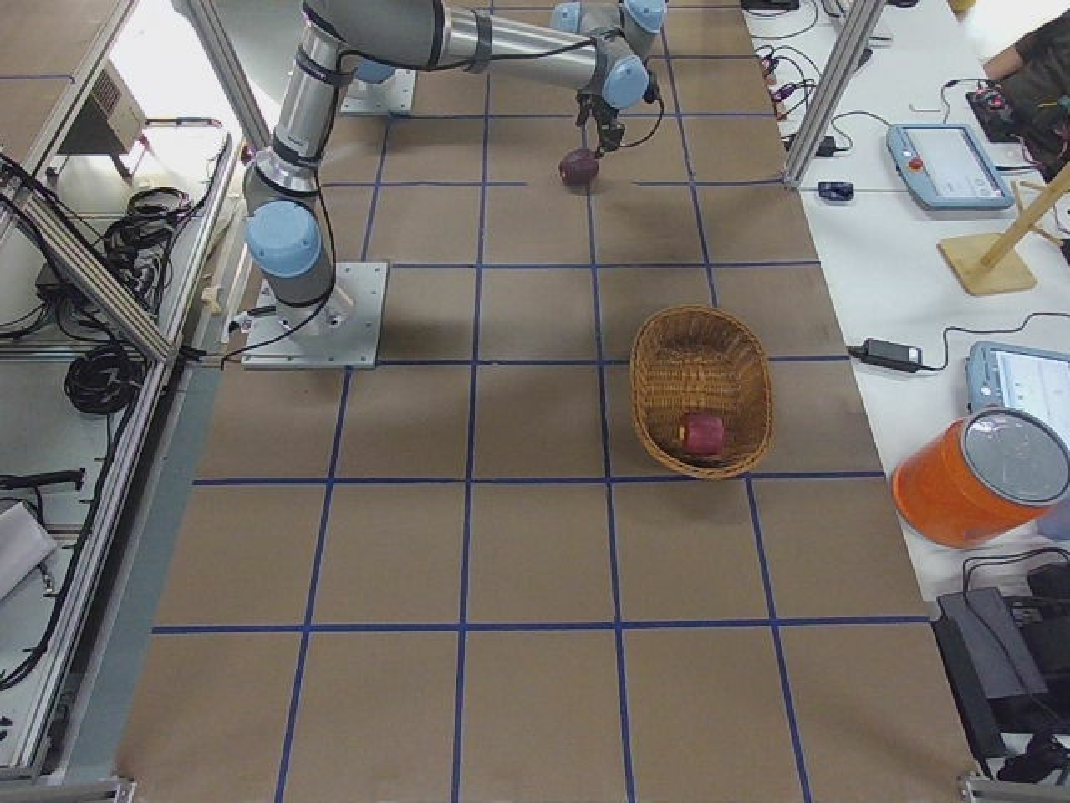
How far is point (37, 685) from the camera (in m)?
1.503
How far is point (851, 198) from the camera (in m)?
1.497
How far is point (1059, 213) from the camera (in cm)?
144.6
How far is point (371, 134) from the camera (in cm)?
150.1
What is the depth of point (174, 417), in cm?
203.6
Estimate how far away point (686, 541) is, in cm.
100.6
